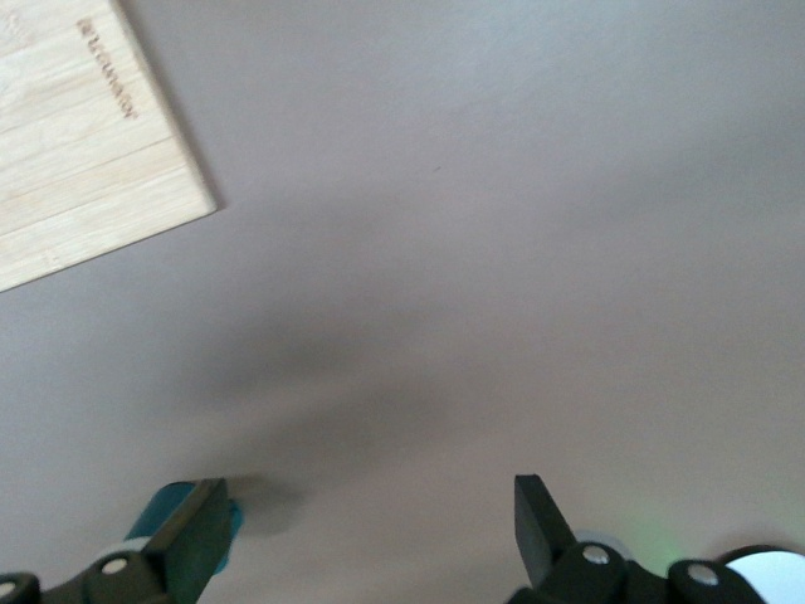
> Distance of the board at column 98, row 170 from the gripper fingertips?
35.5 cm away.
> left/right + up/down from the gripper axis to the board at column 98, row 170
Move 22.8 cm to the left and 13.9 cm up.
